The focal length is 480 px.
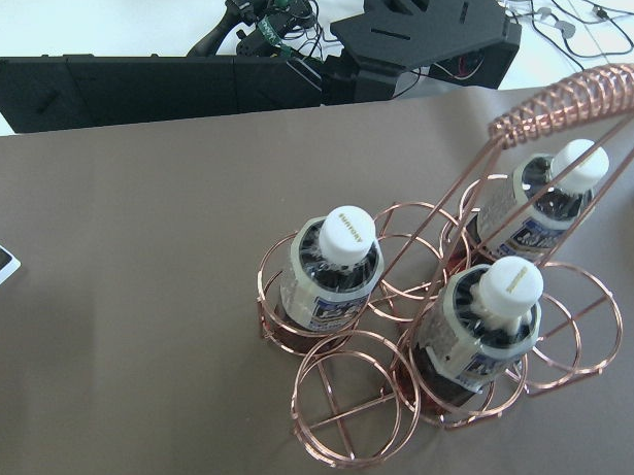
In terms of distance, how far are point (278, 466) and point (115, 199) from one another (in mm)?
317

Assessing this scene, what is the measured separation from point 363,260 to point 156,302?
25.6cm

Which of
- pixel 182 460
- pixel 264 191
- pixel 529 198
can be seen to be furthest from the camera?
pixel 264 191

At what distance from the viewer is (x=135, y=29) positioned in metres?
0.768

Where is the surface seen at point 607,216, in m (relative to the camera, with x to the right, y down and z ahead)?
(0.338, -0.024, 0.554)

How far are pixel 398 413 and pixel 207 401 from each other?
172 millimetres

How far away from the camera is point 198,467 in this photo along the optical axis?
406 mm

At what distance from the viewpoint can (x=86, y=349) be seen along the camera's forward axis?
0.443m

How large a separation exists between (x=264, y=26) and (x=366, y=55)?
161mm

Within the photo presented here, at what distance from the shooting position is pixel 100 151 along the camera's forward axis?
1.776ft

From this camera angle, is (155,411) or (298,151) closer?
(155,411)

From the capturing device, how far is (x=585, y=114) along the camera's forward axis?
19.2cm

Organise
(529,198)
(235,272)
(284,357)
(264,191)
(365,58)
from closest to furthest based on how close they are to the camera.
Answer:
1. (529,198)
2. (284,357)
3. (235,272)
4. (264,191)
5. (365,58)

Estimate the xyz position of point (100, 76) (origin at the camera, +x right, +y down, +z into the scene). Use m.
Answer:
(-0.251, -0.186, 0.558)

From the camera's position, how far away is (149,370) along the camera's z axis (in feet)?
1.441

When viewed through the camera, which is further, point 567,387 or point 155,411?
point 567,387

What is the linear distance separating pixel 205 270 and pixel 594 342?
1.318ft

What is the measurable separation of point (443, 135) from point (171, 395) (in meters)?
0.421

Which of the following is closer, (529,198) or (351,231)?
(351,231)

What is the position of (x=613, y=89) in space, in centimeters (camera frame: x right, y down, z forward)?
(11.9, -6.0, 19.2)

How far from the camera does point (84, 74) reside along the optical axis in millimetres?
552

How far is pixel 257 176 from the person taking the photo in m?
0.542

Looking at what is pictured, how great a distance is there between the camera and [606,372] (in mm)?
471
